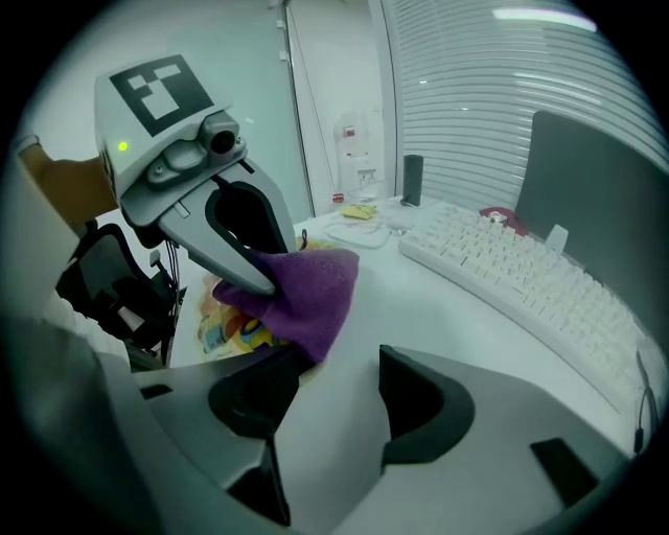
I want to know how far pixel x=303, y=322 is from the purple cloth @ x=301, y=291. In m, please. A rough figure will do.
0.02 m
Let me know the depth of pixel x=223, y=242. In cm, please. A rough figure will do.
9 cm
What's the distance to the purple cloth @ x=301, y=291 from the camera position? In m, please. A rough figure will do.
0.11 m
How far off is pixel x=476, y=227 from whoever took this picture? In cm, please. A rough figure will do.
16 cm
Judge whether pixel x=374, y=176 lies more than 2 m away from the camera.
no
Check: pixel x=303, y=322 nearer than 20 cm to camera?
yes
